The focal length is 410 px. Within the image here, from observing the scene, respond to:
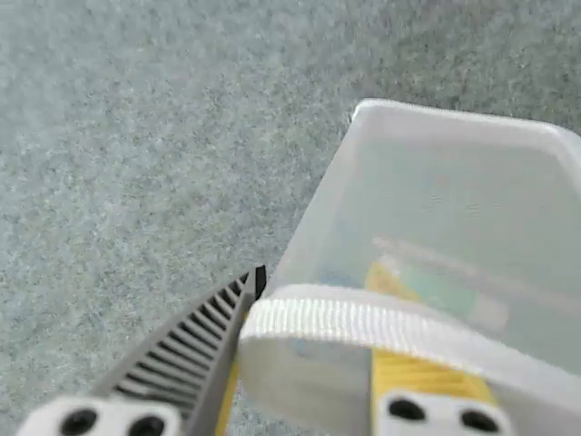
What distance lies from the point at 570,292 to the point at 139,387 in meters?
0.191

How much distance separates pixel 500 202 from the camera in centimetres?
19.0

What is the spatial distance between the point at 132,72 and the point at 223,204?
0.112 m

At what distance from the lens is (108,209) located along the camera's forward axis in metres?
0.285

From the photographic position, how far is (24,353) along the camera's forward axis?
0.955 feet

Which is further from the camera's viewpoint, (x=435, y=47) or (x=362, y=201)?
(x=435, y=47)

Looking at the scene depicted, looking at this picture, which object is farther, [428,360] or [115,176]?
[115,176]

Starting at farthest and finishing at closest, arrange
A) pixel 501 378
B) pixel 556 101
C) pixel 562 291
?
1. pixel 556 101
2. pixel 562 291
3. pixel 501 378

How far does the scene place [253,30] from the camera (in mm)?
278

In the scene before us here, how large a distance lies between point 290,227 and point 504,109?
154mm

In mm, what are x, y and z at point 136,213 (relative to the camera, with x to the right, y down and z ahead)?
(-98, 1, 283)

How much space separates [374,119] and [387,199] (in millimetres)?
65

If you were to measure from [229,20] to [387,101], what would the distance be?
11.9cm

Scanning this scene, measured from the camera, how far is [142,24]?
0.939 feet

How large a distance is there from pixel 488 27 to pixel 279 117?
144mm

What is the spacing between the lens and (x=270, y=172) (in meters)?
0.274

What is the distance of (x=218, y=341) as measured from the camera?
0.075m

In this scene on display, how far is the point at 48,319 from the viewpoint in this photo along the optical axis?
0.947 ft

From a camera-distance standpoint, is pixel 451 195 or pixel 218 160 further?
pixel 218 160

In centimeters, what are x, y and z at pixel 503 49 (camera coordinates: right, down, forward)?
(14.0, -10.2, 26.1)

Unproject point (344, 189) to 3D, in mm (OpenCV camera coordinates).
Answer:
(31, -11, 199)

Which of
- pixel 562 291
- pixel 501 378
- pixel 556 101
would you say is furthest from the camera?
pixel 556 101

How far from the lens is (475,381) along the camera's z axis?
2.52 inches
